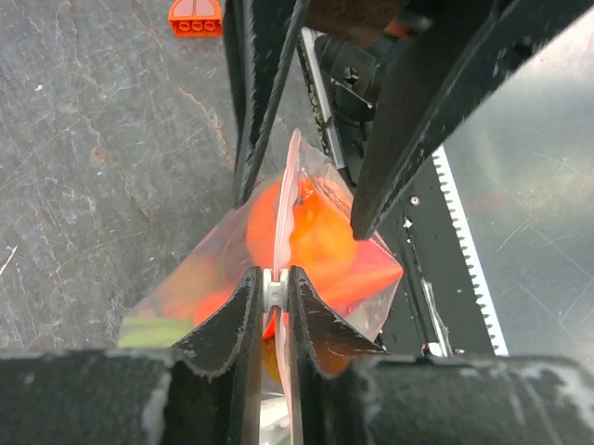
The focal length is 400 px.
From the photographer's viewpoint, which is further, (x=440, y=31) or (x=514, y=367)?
(x=440, y=31)

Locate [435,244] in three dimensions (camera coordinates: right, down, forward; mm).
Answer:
(153, 24, 450)

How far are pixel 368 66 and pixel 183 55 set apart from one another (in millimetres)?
264

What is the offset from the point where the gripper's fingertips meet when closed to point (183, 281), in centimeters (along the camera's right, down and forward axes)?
(-11.7, 4.6, 28.8)

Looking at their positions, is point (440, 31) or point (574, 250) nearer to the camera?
point (440, 31)

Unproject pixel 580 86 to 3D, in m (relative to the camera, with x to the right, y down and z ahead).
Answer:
(0.346, -0.166, 0.501)

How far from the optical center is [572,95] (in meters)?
0.498

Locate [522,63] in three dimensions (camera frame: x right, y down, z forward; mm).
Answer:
(63, -45, 114)

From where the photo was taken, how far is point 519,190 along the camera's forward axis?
468 millimetres

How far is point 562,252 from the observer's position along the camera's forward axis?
45.2 centimetres

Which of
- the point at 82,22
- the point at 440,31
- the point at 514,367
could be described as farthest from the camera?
the point at 82,22

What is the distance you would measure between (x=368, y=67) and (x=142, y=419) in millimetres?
363

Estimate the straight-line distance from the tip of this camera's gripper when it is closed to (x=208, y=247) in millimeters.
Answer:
311

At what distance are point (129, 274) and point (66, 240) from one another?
85mm

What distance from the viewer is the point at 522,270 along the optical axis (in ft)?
1.468

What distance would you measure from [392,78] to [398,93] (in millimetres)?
13

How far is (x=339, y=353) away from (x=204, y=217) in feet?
1.303

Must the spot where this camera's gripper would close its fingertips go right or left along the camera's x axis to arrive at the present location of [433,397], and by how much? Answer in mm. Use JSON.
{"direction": "right", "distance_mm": 19}

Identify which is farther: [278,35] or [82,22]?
[82,22]

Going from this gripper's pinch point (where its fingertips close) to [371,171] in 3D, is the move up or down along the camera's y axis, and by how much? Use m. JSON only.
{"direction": "up", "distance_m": 0.039}

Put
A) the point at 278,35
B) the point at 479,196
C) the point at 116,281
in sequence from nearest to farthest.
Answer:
the point at 278,35 → the point at 116,281 → the point at 479,196

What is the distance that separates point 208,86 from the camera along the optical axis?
0.491 meters

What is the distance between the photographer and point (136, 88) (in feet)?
1.602

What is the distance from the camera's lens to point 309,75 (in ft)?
1.633

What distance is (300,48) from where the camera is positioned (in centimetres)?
50.6

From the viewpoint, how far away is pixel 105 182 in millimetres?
460

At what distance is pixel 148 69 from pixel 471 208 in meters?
0.425
